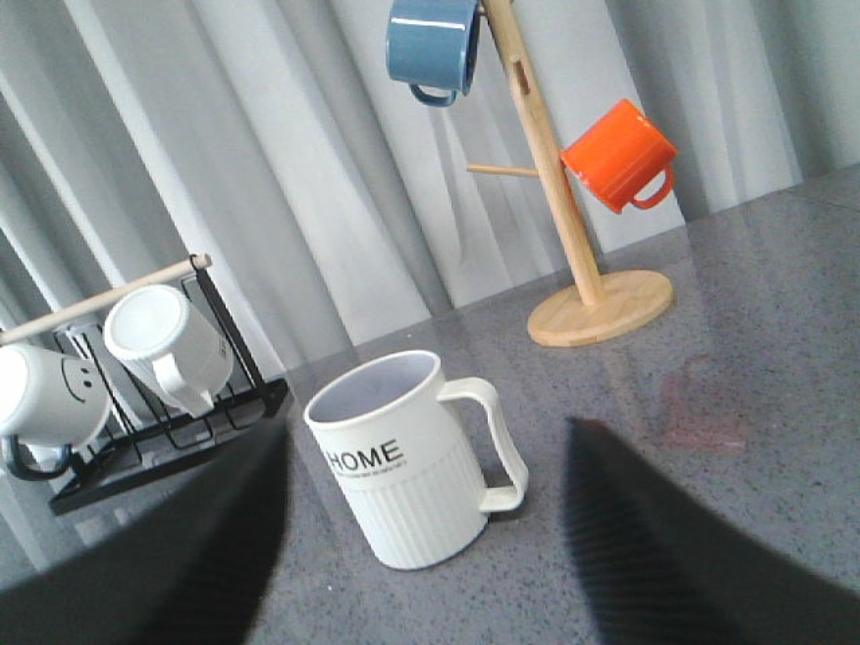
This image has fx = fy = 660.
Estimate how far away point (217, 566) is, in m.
0.101
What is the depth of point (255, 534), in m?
0.115
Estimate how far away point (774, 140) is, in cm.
72.5
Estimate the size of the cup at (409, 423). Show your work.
Physical size ≈ 12.0 cm
Edges: (376, 360), (470, 541)
Apparent size = √((470 − 376)² + (541 − 360)²) = 204 px
